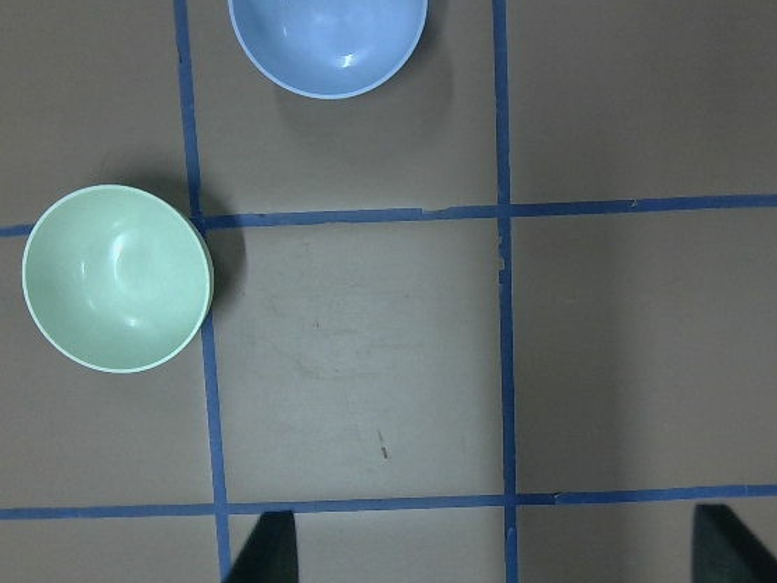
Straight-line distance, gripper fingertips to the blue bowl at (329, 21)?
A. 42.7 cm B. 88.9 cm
A. 42.7 cm
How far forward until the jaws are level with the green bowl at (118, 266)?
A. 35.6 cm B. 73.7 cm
A. 35.6 cm
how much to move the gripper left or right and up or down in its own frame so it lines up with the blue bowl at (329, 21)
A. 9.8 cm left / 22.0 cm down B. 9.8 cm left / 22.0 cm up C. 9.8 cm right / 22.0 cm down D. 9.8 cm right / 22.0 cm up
B. 9.8 cm left / 22.0 cm up
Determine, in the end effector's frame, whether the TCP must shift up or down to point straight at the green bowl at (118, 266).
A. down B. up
B. up
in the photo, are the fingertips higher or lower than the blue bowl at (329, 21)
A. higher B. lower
B. lower
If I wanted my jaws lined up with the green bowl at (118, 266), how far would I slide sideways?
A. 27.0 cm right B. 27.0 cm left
B. 27.0 cm left
